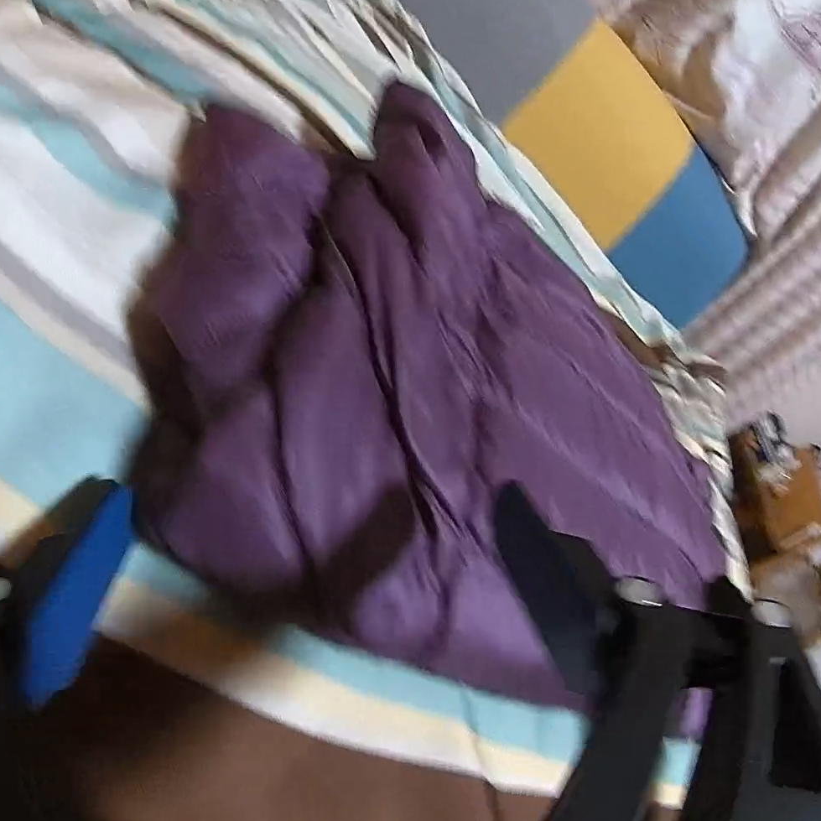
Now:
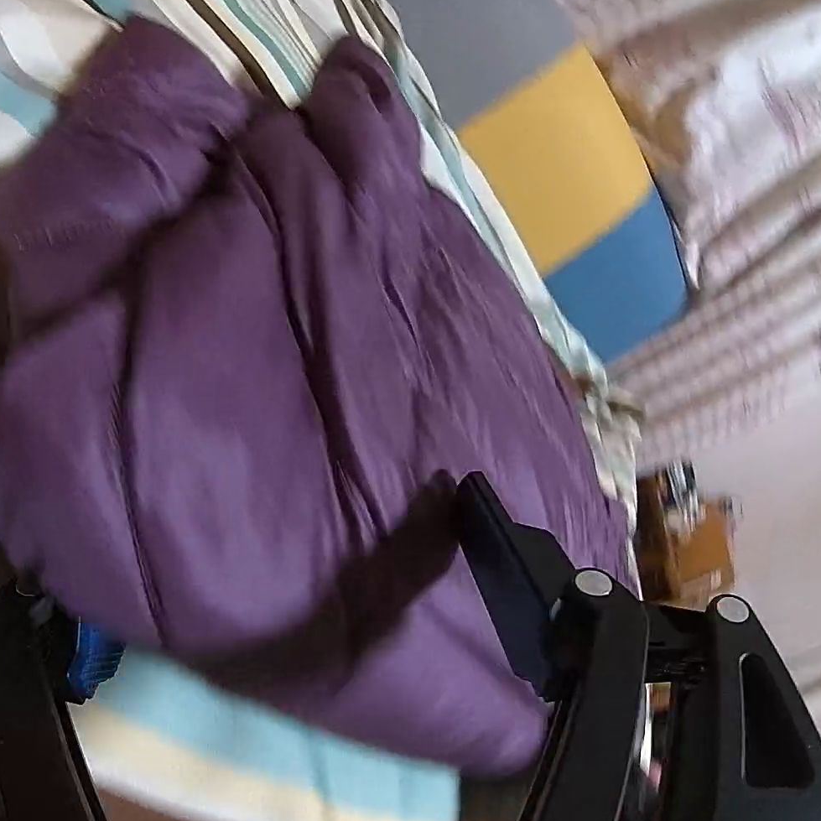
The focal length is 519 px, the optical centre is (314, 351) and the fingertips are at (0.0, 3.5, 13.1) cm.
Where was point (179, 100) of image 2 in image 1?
[274, 184]
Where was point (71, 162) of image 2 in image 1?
[213, 264]
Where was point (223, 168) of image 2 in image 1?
[320, 248]
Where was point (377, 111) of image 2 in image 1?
[433, 162]
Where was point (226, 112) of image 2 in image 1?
[313, 187]
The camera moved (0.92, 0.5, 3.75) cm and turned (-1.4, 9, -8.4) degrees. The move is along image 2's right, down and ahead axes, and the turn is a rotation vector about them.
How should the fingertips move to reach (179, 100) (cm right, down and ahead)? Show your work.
Same point in image 1: (274, 184)
Lens distortion: too large to triangulate
Depth: about 15.1 cm
Right of the camera: about -4.4 cm
Down from the camera: about -8.2 cm
From the fingertips = (right, down, depth) - fingertips = (-4.4, -8.2, 15.1) - (0.0, 3.5, 13.1) = (-4.4, -11.7, 2.0) cm
Would the fingertips close on that exact spot? no
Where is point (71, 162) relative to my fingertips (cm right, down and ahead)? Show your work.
Same point in image 1: (213, 264)
Lens distortion: too large to triangulate
Depth: about 11.6 cm
Right of the camera: about -6.2 cm
Down from the camera: about -4.9 cm
From the fingertips = (right, down, depth) - fingertips = (-6.2, -4.9, 11.6) - (0.0, 3.5, 13.1) = (-6.2, -8.4, -1.5) cm
Would the fingertips close on that exact spot? no
